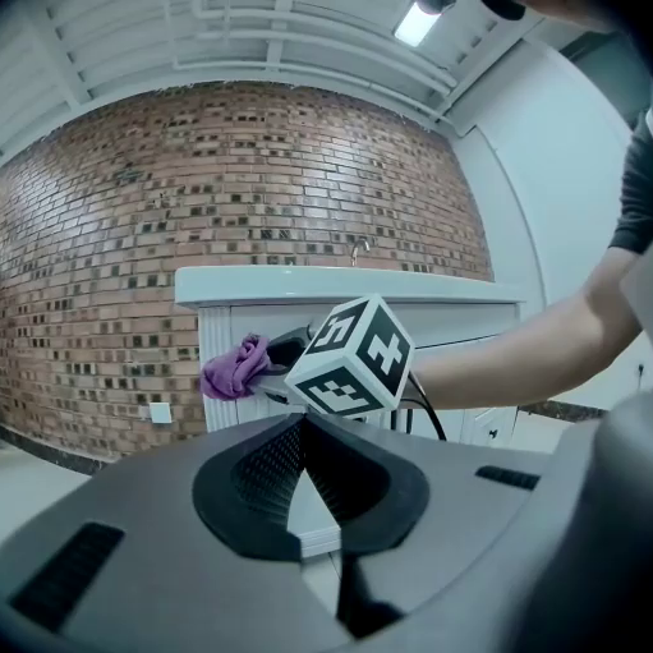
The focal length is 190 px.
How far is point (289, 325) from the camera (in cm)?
30.4
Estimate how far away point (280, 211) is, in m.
0.785
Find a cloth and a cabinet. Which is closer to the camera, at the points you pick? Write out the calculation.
Cloth: at (233, 371), depth ≈ 21.2 cm
Cabinet: at (276, 326), depth ≈ 30.0 cm
Compare the depths: 21.2 < 30.0
Closer: cloth
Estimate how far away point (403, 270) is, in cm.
90.9
